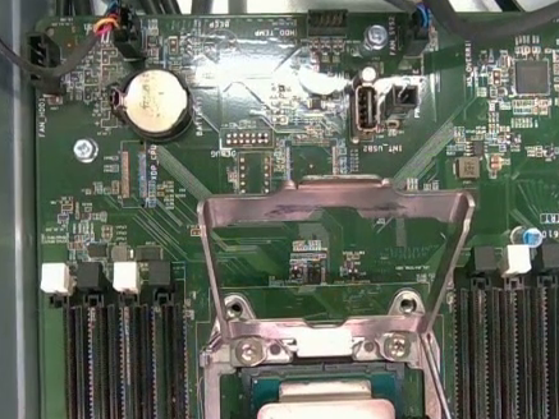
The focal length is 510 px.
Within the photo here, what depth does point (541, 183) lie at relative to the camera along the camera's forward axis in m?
0.166

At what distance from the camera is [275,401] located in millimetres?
153

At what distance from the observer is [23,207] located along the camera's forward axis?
0.163m

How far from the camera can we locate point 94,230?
6.55 inches

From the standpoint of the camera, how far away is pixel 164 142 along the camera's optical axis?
0.550ft

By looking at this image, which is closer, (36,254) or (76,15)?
(36,254)

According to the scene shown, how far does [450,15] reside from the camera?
0.146m

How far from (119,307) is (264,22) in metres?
0.104

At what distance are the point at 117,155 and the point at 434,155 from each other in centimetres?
10.4

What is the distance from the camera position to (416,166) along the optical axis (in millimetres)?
167

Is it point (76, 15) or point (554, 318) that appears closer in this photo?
point (554, 318)

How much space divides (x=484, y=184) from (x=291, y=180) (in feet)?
0.211

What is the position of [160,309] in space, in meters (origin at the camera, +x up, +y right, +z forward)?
(-0.031, -0.037, 0.158)

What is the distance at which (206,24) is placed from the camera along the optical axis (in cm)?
17.1

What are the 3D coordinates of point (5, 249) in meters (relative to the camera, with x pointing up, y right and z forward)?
(-0.012, -0.082, 0.154)

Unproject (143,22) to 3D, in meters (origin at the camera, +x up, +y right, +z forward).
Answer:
(0.061, -0.044, 0.172)

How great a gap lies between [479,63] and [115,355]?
15.3cm

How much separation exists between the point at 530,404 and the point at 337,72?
0.126 metres

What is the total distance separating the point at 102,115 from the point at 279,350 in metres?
0.095

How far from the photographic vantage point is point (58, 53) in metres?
0.169
